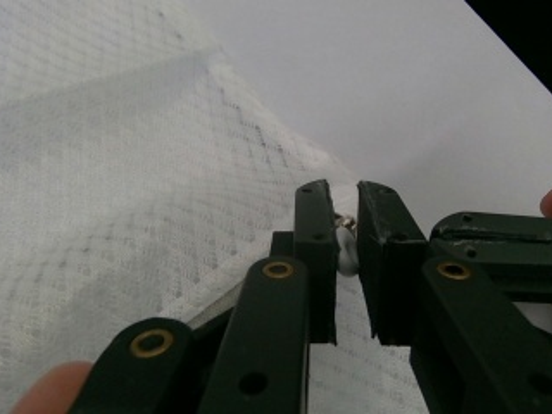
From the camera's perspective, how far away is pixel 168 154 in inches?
5.98

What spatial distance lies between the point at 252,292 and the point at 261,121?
119mm

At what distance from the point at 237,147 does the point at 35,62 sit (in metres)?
0.081

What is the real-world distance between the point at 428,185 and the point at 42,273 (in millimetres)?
172

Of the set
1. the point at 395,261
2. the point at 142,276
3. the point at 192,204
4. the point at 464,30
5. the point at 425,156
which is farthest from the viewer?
the point at 464,30

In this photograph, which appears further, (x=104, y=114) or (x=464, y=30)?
(x=464, y=30)

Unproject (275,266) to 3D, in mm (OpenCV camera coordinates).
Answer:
(0, 12, 75)

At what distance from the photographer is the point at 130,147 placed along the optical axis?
0.485ft

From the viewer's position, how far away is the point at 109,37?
16.3 centimetres

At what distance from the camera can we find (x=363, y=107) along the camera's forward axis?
0.651 ft

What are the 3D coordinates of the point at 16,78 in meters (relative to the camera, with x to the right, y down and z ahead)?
(-0.094, -0.047, 0.143)

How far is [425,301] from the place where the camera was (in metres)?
0.068

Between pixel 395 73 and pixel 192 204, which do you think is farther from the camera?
pixel 395 73

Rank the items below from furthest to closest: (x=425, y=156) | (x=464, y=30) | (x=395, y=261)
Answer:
(x=464, y=30) → (x=425, y=156) → (x=395, y=261)

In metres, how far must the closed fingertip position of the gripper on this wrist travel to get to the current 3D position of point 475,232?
0.045

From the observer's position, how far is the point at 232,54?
182 millimetres

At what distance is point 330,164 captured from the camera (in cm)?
17.4

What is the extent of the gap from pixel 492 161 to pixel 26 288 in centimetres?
23.6

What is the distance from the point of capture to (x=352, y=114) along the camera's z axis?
0.637 feet

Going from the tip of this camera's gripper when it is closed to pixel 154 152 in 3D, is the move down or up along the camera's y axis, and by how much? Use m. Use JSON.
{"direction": "up", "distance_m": 0.029}

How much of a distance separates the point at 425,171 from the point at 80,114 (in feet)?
0.534

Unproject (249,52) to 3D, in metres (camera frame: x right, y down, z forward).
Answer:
(-0.013, -0.076, 0.186)

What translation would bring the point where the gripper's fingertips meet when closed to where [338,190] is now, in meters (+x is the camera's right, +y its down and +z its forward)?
(0.010, -0.015, 0.055)

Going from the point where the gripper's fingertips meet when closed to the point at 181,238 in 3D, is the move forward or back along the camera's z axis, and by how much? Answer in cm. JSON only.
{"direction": "forward", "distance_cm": 2.3}

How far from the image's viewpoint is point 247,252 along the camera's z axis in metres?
0.132

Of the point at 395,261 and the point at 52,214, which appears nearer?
the point at 395,261

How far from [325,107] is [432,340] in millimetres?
142
